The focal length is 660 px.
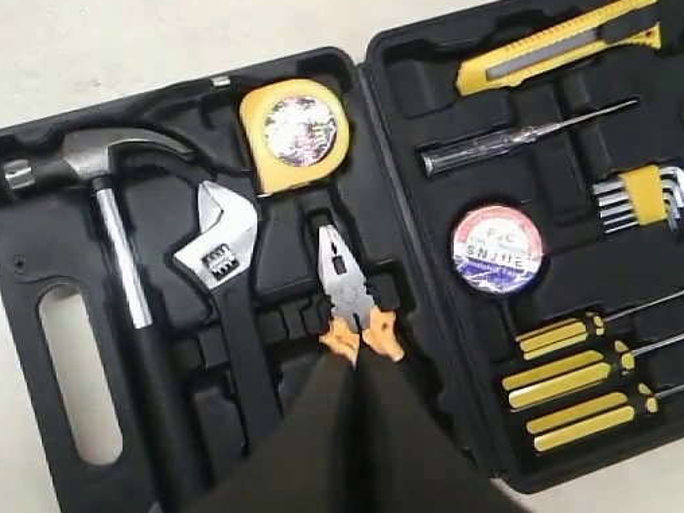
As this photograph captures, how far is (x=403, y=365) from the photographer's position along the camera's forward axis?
375 mm

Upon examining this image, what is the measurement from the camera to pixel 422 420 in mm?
92

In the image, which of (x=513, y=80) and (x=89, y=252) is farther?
(x=513, y=80)

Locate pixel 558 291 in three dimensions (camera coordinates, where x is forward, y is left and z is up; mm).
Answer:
(389, -126, -20)

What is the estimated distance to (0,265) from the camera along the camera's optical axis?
344mm

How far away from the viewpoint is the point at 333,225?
0.38 meters

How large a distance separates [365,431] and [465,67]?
0.33 m

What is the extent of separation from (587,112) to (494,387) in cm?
17.4

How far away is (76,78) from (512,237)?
0.879ft

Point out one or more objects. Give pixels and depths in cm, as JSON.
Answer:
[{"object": "small tape roll", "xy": [497, 248], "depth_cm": 37.4}]

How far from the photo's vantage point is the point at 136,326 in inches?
13.96

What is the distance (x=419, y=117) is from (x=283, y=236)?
107 millimetres

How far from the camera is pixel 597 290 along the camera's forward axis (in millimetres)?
393

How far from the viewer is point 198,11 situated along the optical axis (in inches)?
15.67

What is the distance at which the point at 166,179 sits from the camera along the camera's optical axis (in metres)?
0.36

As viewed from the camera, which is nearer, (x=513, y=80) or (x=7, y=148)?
(x=7, y=148)

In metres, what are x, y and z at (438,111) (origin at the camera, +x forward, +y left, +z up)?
(0.389, -0.057, 0.086)

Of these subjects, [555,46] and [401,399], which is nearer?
[401,399]
